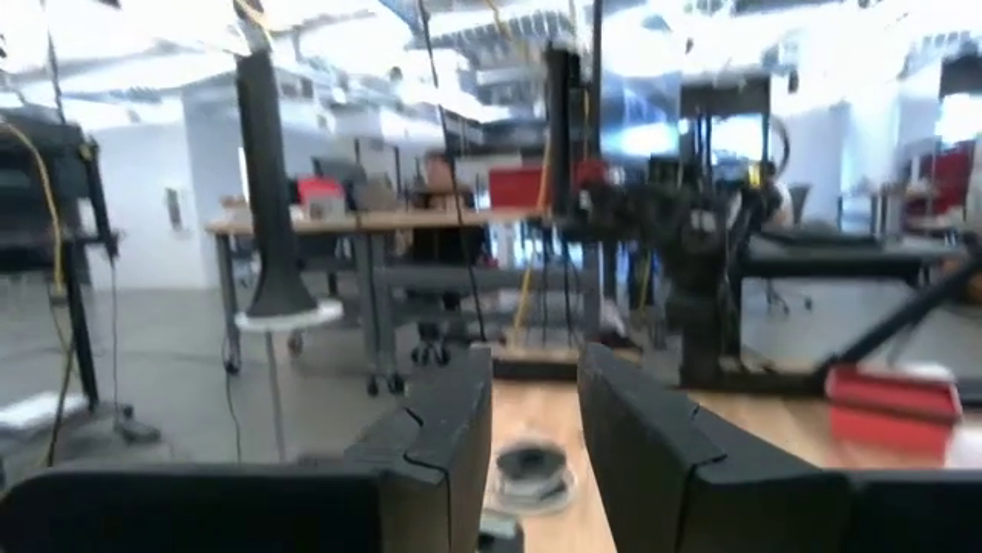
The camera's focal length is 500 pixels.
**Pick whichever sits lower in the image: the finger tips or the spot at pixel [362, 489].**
The spot at pixel [362, 489]

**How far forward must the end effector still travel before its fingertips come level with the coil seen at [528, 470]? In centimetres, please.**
Approximately 27.1 centimetres

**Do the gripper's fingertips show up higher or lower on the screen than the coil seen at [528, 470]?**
Higher

